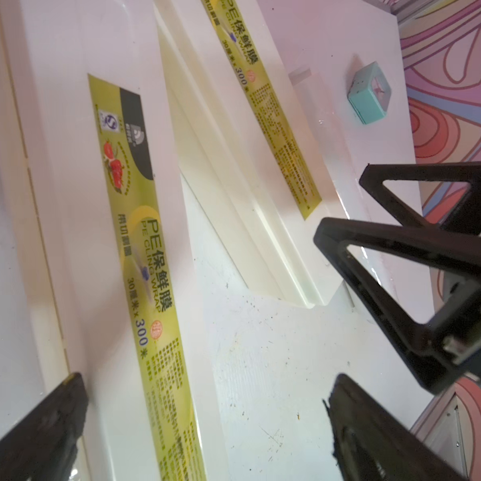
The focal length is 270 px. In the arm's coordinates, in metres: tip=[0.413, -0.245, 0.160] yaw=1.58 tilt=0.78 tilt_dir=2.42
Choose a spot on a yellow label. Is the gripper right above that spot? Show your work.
Yellow label: at (119, 114)
Going straight down, the gripper lands at: (159, 356)
Offset right in the picture: about -0.022 m
Offset up in the picture: about 0.105 m
Picture right, in the arm's axes = (cos(yaw), sin(yaw)) = (cos(1.58), sin(1.58)) = (-0.009, 1.000)
Picture up, in the arm's axes = (-sin(yaw), cos(yaw)) = (-1.000, -0.009)
Move = offset right * picture right + offset up * picture up = -0.022 * (-0.009, 1.000) + 0.105 * (-1.000, -0.009) = (-0.105, -0.023) m
Goal = tip + move = (0.413, -0.245) + (-0.105, -0.023) = (0.308, -0.268) m
Length of the move = sqrt((-0.105)^2 + (-0.023)^2) = 0.107 m
Lined up (within 0.02 m)? 0.107 >= 0.02, so no
